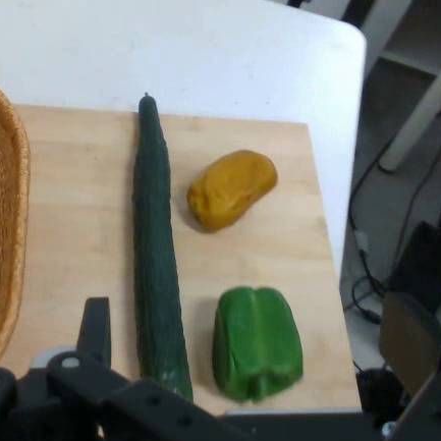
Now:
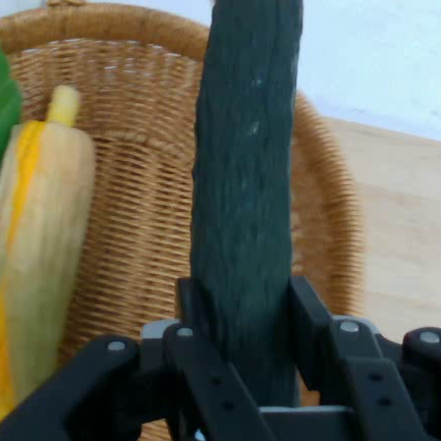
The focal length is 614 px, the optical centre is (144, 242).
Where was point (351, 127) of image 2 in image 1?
[52, 112]
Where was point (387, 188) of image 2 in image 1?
[78, 145]
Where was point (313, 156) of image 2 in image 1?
out of view
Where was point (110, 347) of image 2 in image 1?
on the gripper
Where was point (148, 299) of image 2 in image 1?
out of view
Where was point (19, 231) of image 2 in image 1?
out of view
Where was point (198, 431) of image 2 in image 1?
on the gripper
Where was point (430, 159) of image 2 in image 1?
[105, 124]
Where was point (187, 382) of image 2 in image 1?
on the gripper
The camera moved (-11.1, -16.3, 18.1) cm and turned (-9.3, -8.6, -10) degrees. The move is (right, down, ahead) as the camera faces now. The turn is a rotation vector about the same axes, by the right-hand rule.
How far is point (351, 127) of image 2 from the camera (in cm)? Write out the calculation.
In image 1: (52, 112)
Lens distortion: small
Without the rotation = (52, 112) rotated by (9.3, 8.6, 10) degrees = (176, -2)
Parallax in x = 176 − 351 = -175 px
Pixels from centre = 176 − 144 = 32 px
Depth = (focal length × move right − pixels from centre × move ahead) / parallax = (614 × (-11.1) − 32 × 18.1) / (-175) = (-6815.4 − 579.2) / (-175) = -7394.6 / (-175) = 42.3 cm
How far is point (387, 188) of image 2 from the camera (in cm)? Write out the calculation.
In image 1: (78, 145)
Lens distortion: small
Without the rotation = (78, 145) rotated by (9.3, 8.6, 10) degrees = (197, 38)
Parallax in x = 197 − 387 = -190 px
Pixels from centre = 197 − 144 = 53 px
Depth = (focal length × move right − pixels from centre × move ahead) / parallax = (614 × (-11.1) − 53 × 18.1) / (-190) = (-6815.4 − 959.3) / (-190) = -7774.7 / (-190) = 40.9 cm
